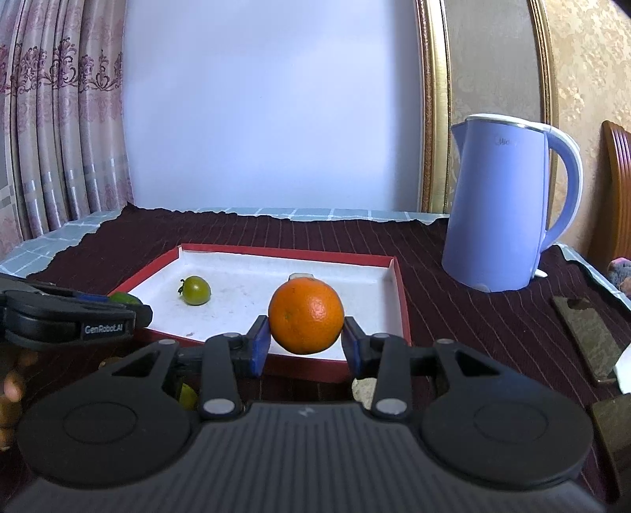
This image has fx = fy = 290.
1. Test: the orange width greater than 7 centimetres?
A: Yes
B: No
B: No
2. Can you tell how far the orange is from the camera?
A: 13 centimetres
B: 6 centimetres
A: 13 centimetres
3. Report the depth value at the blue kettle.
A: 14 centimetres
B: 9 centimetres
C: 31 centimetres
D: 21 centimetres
C: 31 centimetres
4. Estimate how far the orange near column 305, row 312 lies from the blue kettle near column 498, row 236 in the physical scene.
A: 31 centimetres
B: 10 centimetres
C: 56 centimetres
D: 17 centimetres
A: 31 centimetres
